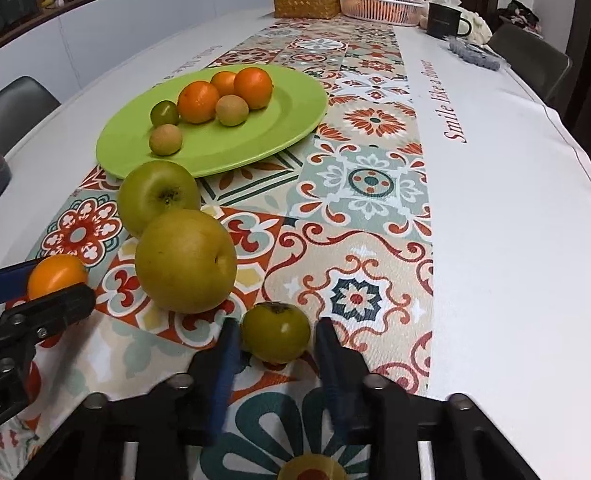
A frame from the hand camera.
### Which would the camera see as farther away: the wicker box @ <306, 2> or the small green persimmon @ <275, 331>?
The wicker box is deeper.

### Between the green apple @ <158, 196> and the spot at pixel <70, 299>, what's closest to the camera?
The spot at pixel <70, 299>, I think.

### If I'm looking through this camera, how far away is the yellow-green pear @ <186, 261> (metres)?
0.114 m from the camera.

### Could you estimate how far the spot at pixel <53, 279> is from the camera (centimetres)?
Somewhere near 11.0 cm.

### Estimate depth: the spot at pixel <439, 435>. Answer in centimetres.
I'd estimate 6.4 cm.

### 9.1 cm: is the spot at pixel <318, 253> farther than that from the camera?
Yes.

